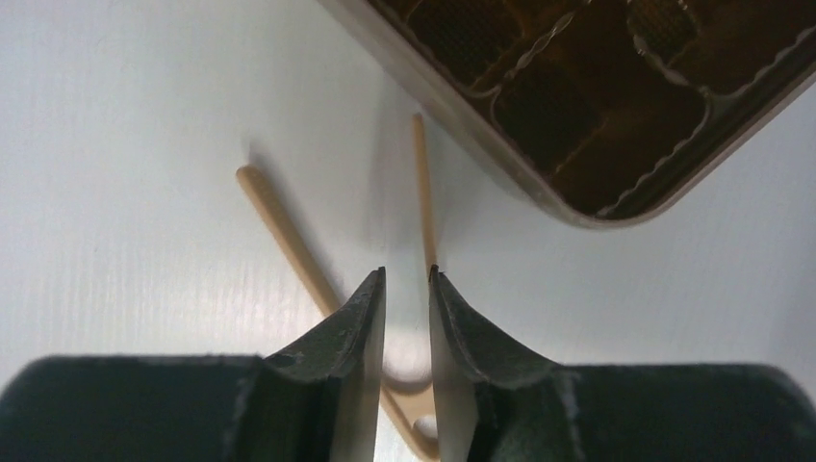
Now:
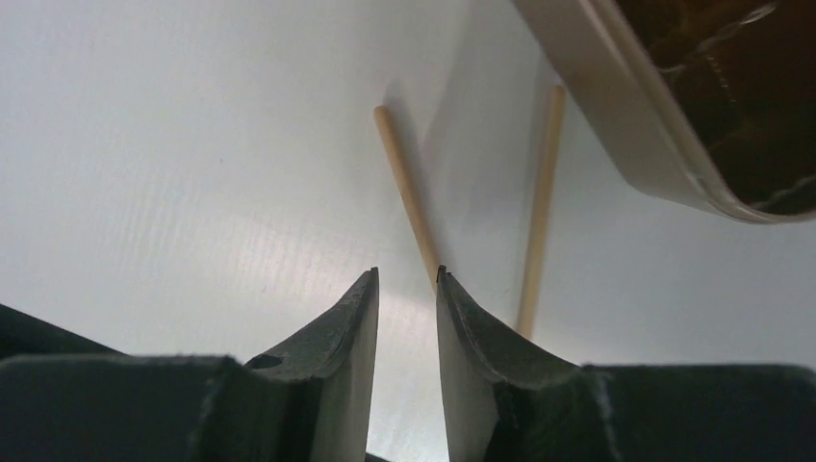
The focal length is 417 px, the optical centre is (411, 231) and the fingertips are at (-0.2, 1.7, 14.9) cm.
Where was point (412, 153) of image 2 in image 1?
[289, 204]
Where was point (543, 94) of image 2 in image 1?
[405, 124]
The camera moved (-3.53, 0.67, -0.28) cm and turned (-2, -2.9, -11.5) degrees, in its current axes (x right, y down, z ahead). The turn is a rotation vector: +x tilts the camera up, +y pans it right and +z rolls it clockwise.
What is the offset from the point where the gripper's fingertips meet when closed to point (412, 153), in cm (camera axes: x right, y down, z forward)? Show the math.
In image 1: (289, 204)
Lens distortion: small
Without the rotation = (289, 204) rotated by (2, 2.9, 11.5) degrees = (320, 168)
Disparity in x = 320 − 412 = -92 px
Pixels from centre = 320 − 411 = -91 px
Depth = (focal length × move right − pixels from centre × move ahead) / disparity = (417 × (-3.53) − (-91) × (-0.28)) / (-92) = (-1472.01 − 25.48) / (-92) = -1497.49 / (-92) = 16.3 cm
Right of the camera = (x − centre x) × depth / focal length = (412 − 411) × 16.3 / 417 = 0.0 cm
Down from the camera = (y − centre y) × depth / focal length = (153 − 231) × 16.3 / 417 = -3.0 cm
Offset = (right, down, depth) − fingertips = (0.0, -3.0, 16.3) − (-0.2, 1.7, 14.9) = (0.2, -4.7, 1.4) cm
Between the fingers? no
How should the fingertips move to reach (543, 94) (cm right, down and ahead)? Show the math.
In image 1: (405, 124)
Lens distortion: small
Without the rotation = (405, 124) rotated by (2, 2.9, 11.5) degrees = (449, 111)
Disparity in x = 449 − 543 = -94 px
Pixels from centre = 449 − 411 = 38 px
Depth = (focal length × move right − pixels from centre × move ahead) / disparity = (417 × (-3.53) − 38 × (-0.28)) / (-94) = (-1472.01 − (-10.64)) / (-94) = -1461.37 / (-94) = 15.5 cm
Right of the camera = (x − centre x) × depth / focal length = (543 − 411) × 15.5 / 417 = 4.9 cm
Down from the camera = (y − centre y) × depth / focal length = (94 − 231) × 15.5 / 417 = -5.1 cm
Offset = (right, down, depth) − fingertips = (4.9, -5.1, 15.5) − (-0.2, 1.7, 14.9) = (5.1, -6.8, 0.6) cm
Between the fingers? no
